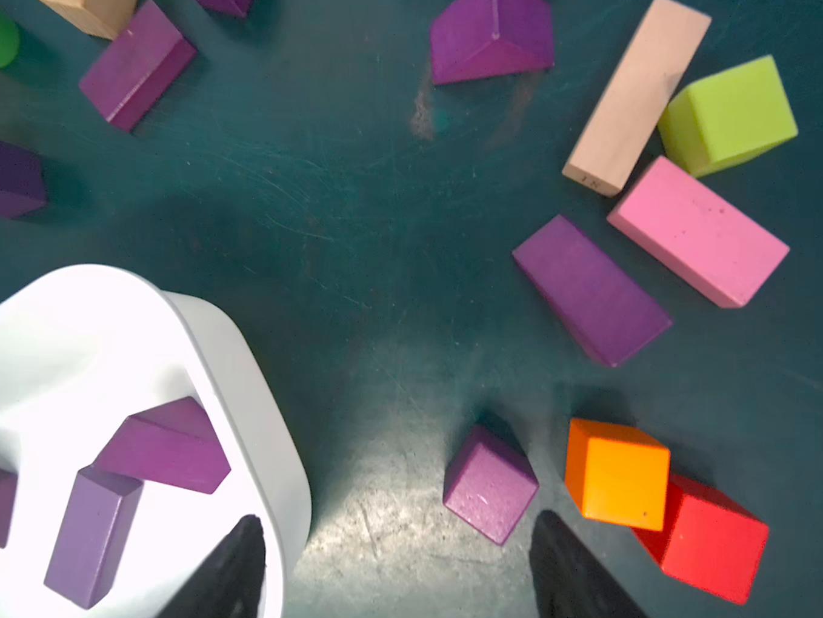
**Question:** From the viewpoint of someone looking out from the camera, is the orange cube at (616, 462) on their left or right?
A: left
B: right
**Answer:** B

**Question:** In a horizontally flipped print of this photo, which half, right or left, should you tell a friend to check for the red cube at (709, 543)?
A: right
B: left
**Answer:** B

